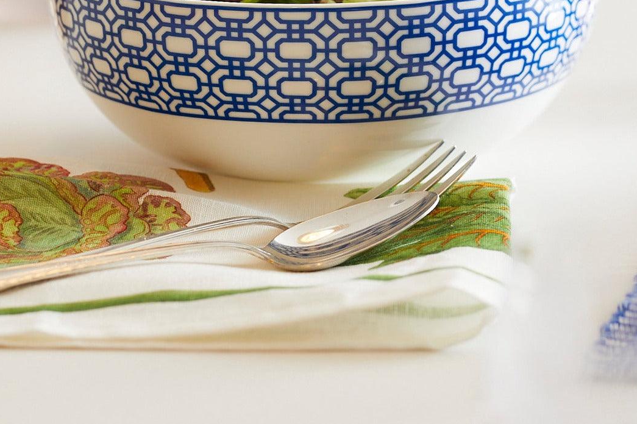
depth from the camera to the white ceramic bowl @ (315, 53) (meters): 0.581
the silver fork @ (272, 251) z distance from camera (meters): 0.556
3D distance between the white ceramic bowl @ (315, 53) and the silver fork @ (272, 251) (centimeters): 7.5
